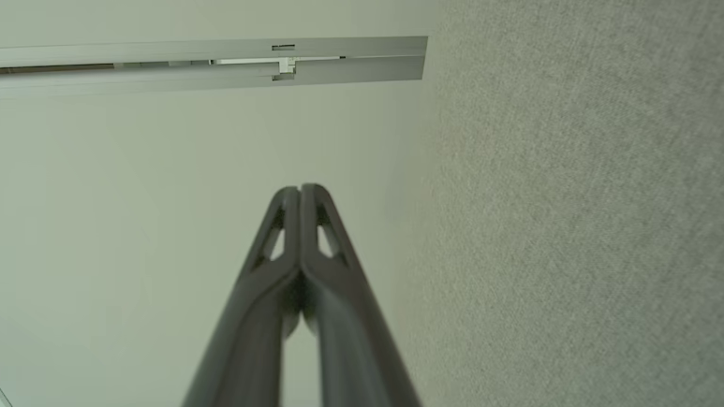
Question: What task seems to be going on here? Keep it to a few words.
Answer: No clear task; gripper closed and empty

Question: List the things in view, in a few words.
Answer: Grey gripper fingers, metal rail, pale smooth surface, grey textured surface

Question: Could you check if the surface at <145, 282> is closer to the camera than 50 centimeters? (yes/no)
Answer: no

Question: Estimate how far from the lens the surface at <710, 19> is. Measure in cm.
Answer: 14.9 centimeters

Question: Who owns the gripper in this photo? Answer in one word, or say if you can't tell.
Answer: Unknown

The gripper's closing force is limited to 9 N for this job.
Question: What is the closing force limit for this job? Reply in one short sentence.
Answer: The closing force limit is 9 N.

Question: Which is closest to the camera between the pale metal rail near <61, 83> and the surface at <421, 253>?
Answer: the surface at <421, 253>

